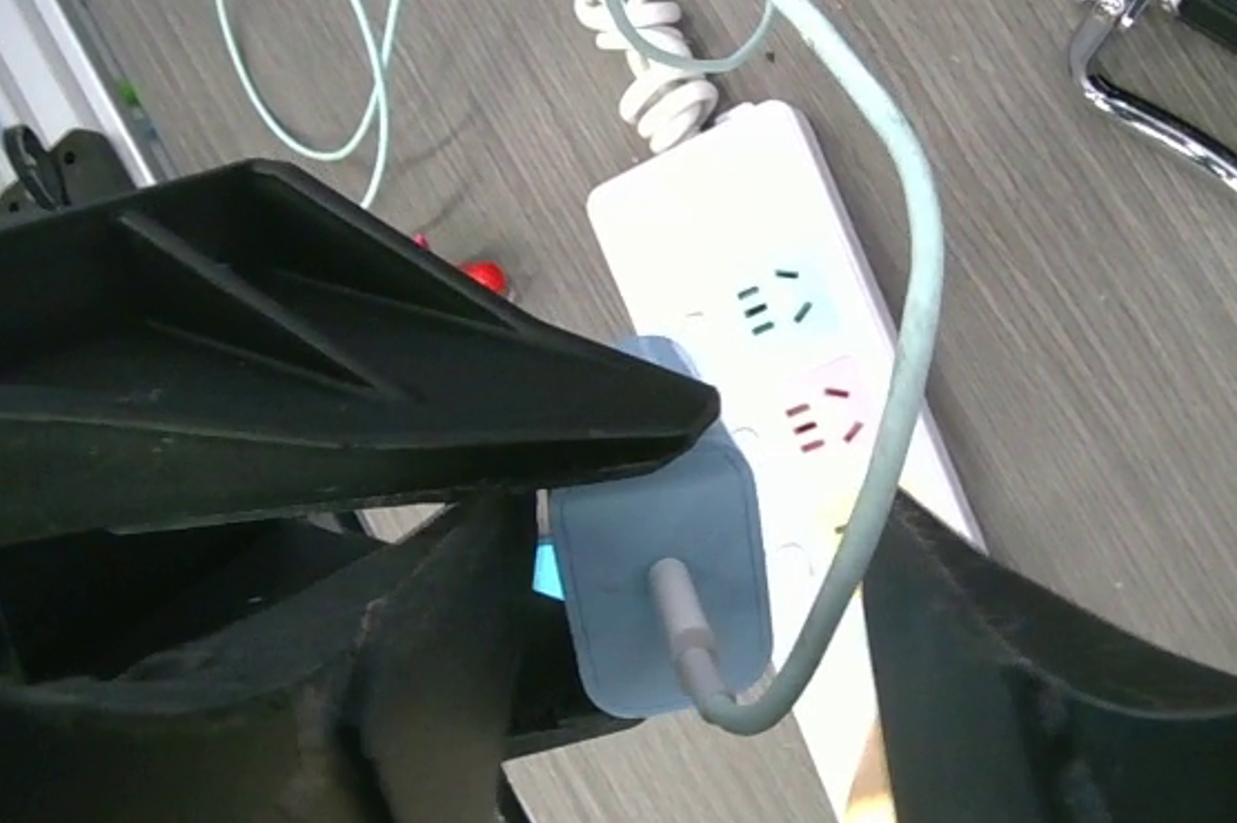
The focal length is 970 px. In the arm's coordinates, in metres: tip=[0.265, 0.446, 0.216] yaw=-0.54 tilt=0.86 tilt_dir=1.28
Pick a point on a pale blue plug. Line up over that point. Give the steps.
Pale blue plug: at (648, 552)
Going straight down, the gripper lands at: (695, 496)
Offset right in the picture: about 0.002 m
Offset up in the picture: about -0.002 m
Picture right, in the arm's axes = (cos(yaw), sin(yaw)) = (cos(-0.54), sin(-0.54)) = (0.858, -0.514)
Picture up, in the arm's axes = (-sin(yaw), cos(yaw)) = (0.514, 0.858)
Move = offset right * picture right + offset up * picture up = 0.002 * (0.858, -0.514) + (-0.002) * (0.514, 0.858) = (0.001, -0.003) m
Goal = tip + move = (0.265, 0.446) + (0.001, -0.003) = (0.266, 0.443) m
Distance to move = sqrt(0.001^2 + (-0.003)^2) = 0.003 m
Already lined up (within 0.02 m)? 0.003 < 0.02, so yes
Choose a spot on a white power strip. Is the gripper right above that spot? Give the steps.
White power strip: at (768, 274)
Going straight down, the gripper lands at: (695, 496)
Offset right in the picture: about -0.026 m, after correcting for the viewing angle (in raw pixels, the point is right of the landing spot)
Offset up in the picture: about 0.045 m
Picture right, in the arm's axes = (cos(yaw), sin(yaw)) = (cos(-0.54), sin(-0.54)) = (0.858, -0.514)
Picture up, in the arm's axes = (-sin(yaw), cos(yaw)) = (0.514, 0.858)
Move = offset right * picture right + offset up * picture up = -0.026 * (0.858, -0.514) + 0.045 * (0.514, 0.858) = (0.001, 0.052) m
Goal = tip + move = (0.265, 0.446) + (0.001, 0.052) = (0.266, 0.498) m
Distance to move = sqrt(0.001^2 + 0.052^2) = 0.052 m
Lined up (within 0.02 m)? 0.052 >= 0.02, so no
